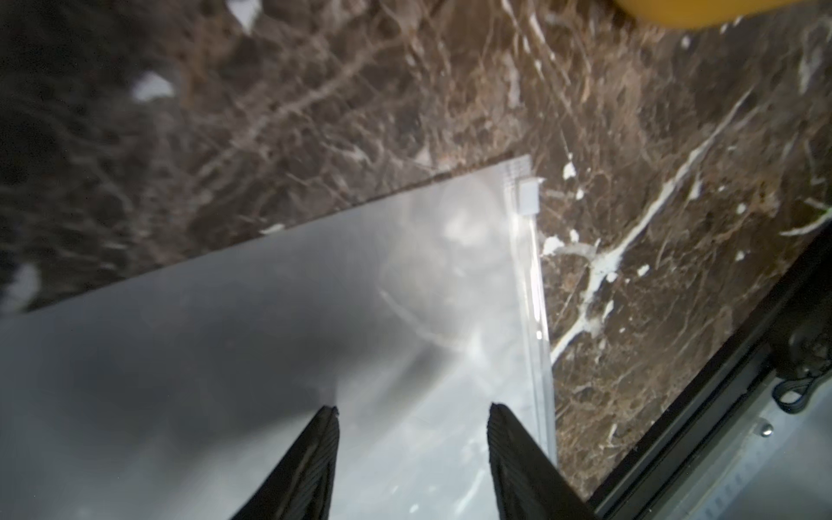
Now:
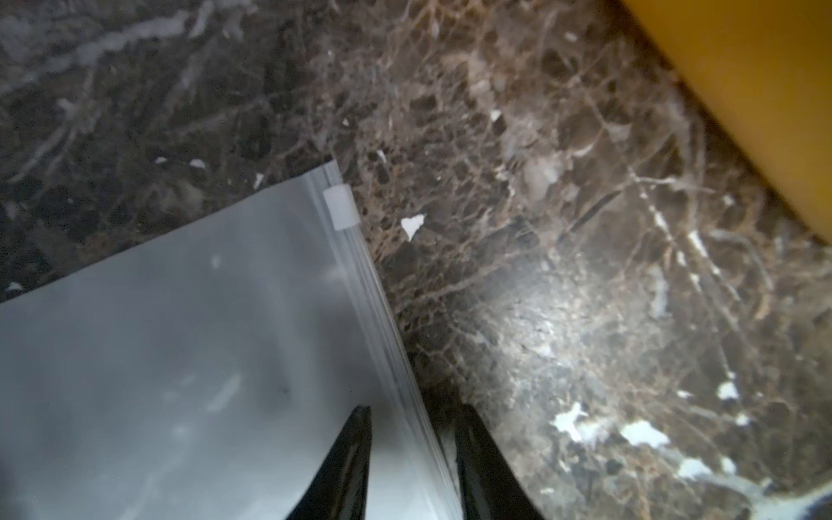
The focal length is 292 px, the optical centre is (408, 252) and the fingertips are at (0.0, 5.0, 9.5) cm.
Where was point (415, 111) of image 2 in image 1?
out of view
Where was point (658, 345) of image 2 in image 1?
[517, 136]
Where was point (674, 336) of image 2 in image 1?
[528, 125]
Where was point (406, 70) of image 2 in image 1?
out of view
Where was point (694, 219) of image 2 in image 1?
[532, 2]
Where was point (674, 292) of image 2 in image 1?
[524, 81]
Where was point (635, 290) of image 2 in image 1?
[494, 81]
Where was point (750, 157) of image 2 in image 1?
out of view
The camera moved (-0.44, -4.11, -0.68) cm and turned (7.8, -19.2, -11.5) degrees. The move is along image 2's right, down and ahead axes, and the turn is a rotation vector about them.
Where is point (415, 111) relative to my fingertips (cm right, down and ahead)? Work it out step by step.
In image 1: out of view, so can't triangulate
Depth ≈ 8.8 cm
Right of the camera ≈ 0.2 cm
Down from the camera ≈ -4.0 cm
Offset = (right, down, depth) − fingertips = (0.2, -4.0, 8.8) − (0.0, 5.0, 9.5) = (0.2, -9.0, -0.7) cm
If I closed now, would that point be between the fingertips? no
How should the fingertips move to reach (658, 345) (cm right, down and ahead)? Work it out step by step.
In image 1: (517, 136)
Lens distortion: small, but non-square pixels can throw off triangulation
Depth ≈ 9.3 cm
Right of the camera ≈ 8.0 cm
Down from the camera ≈ 2.8 cm
Offset = (right, down, depth) − fingertips = (8.0, 2.8, 9.3) − (0.0, 5.0, 9.5) = (8.0, -2.2, -0.2) cm
If I closed now, would that point be between the fingertips? no
